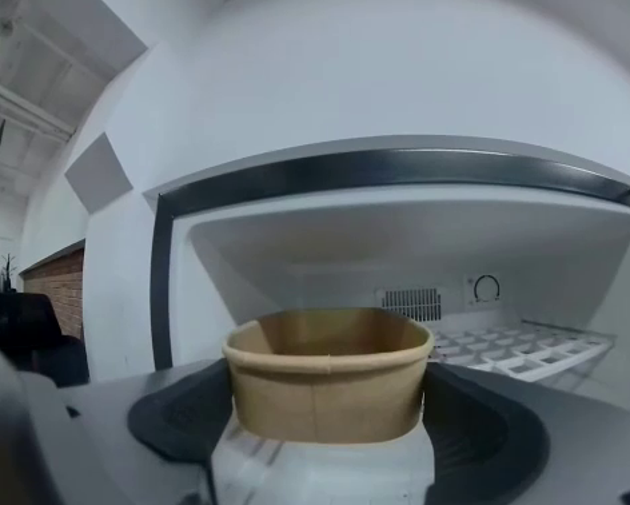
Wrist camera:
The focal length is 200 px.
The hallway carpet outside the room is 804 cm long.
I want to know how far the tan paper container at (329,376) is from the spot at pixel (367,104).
The tan paper container at (329,376) and the spot at pixel (367,104) are 0.551m apart.
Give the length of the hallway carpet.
804 cm
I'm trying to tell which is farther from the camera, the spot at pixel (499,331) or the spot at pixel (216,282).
Of the spot at pixel (499,331) and the spot at pixel (216,282), the more remote from the camera is the spot at pixel (499,331).
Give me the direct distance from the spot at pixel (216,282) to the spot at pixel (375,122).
The direct distance between the spot at pixel (216,282) and the spot at pixel (375,122) works out to 0.466m.
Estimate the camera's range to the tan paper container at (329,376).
Measured from the camera, the tan paper container at (329,376) is 0.058m away.
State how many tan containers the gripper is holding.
The gripper is holding one tan container.
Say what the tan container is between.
The tan container is between two dark gripper fingers.
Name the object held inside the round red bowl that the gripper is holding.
The held container is tan and oblong, not a round red bowl, and nothing is visible in it.
